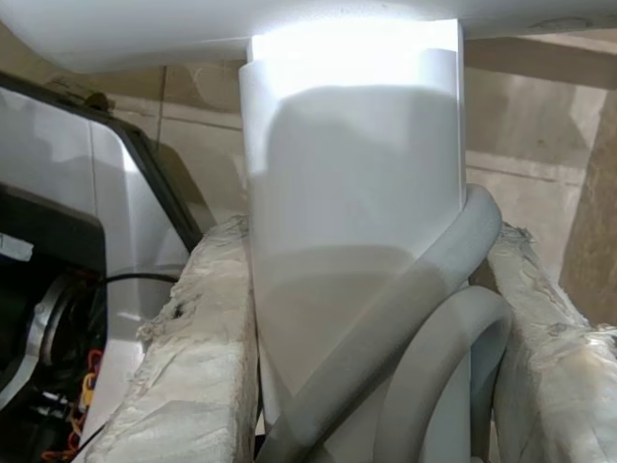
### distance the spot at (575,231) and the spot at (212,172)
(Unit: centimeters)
48.0 centimeters

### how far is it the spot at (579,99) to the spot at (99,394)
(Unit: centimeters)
65.5 centimeters

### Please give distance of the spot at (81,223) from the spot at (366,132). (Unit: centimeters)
55.2 centimeters

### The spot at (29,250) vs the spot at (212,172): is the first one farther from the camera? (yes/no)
No

